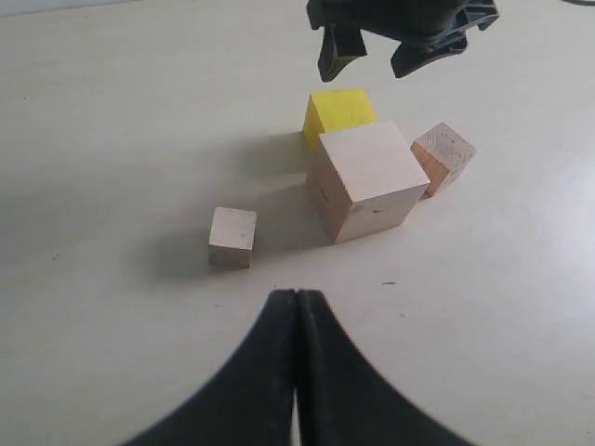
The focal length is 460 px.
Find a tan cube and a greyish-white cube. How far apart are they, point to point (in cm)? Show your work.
Tan cube: pixel (366, 181), depth ≈ 40.3 cm
Greyish-white cube: pixel (234, 225), depth ≈ 40.8 cm
Offset across the image ≈ 12.3 cm
Depth offset = 40.8 − 40.3 = 0.5 cm
Distance = √(offset across the image² + depth offset²) = √(12.3² + 0.5²) = 12.3 cm
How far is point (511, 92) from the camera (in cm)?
61.6
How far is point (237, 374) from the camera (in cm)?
7.7
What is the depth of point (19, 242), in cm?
41.5
